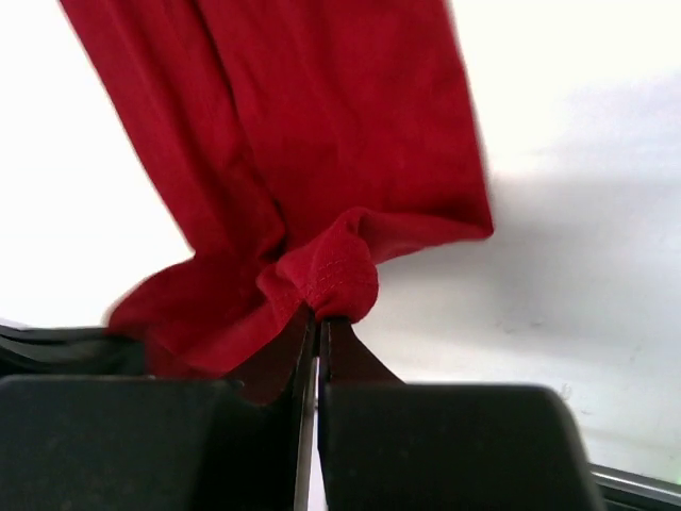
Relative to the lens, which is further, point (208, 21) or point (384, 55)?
point (208, 21)

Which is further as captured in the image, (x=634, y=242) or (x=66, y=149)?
(x=66, y=149)

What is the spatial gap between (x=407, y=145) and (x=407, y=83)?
0.095ft

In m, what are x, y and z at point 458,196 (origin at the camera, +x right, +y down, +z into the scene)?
(0.059, -0.033, 0.209)

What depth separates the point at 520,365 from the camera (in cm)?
25.1

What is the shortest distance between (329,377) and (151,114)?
25.5 centimetres

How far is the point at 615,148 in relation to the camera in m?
0.18

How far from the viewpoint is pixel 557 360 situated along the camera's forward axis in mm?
239

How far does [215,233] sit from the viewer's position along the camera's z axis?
0.921ft

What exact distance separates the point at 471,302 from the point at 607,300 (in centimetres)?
6.8

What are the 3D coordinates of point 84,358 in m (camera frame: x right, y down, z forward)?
(-0.122, 0.046, 0.197)

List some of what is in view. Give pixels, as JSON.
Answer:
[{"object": "stitched hem", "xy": [330, 278]}]

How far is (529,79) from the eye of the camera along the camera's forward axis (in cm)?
17.7

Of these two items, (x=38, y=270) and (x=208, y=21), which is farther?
(x=38, y=270)

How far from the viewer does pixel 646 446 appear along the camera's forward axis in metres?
0.24

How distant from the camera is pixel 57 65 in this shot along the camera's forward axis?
0.979 ft

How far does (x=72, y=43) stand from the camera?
11.08 inches

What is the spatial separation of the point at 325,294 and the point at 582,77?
139mm
